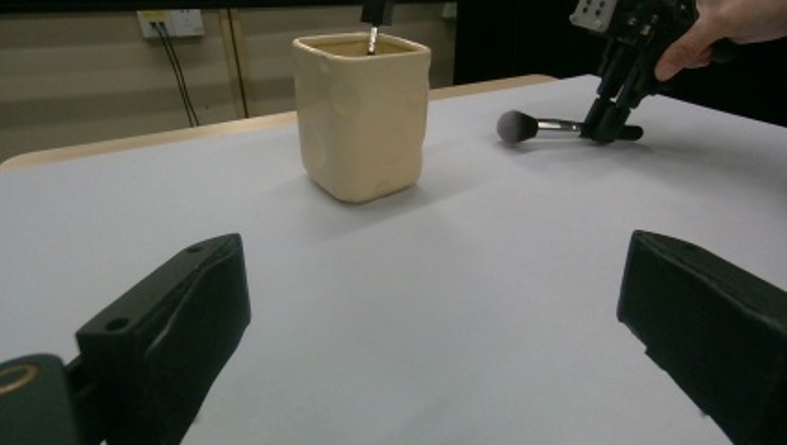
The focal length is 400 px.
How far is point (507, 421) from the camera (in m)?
0.173
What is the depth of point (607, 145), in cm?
42.9
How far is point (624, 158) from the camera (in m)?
0.404
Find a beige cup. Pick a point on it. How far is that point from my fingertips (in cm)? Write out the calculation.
Where the fingertips would meet: at (428, 249), depth: about 11.4 cm
Beige cup: at (362, 93), depth: about 25.8 cm
Ahead = object depth - fingertip depth = 25.8 - 11.4 = 14.4 cm
Right of the fingertips: about -3.0 cm
Down from the fingertips: about -9.0 cm
Total distance = sqrt(ahead^2 + right^2 + down^2) = sqrt(14.4^2 + (-3.0)^2 + (-9.0)^2) = 17.2 cm
